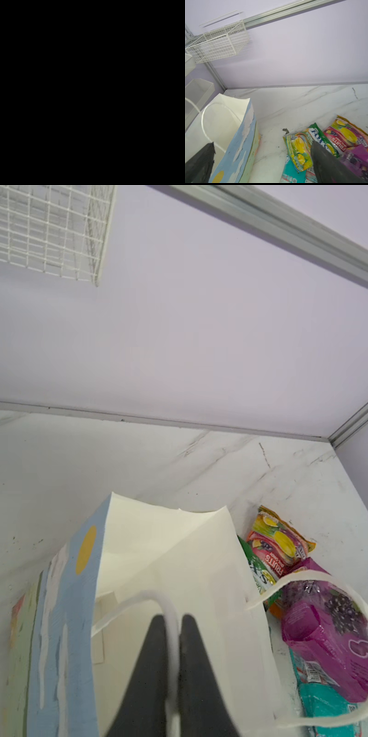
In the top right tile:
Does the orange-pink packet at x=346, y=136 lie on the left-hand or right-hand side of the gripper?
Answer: Right!
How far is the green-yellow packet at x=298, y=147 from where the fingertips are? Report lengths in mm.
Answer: 341 mm in a straight line.
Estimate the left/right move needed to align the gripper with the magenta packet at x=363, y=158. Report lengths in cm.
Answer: Around 27.7 cm right.
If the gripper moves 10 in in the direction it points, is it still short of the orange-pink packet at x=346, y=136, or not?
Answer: no
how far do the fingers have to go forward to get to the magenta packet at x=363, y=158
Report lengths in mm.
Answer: 110 mm forward.
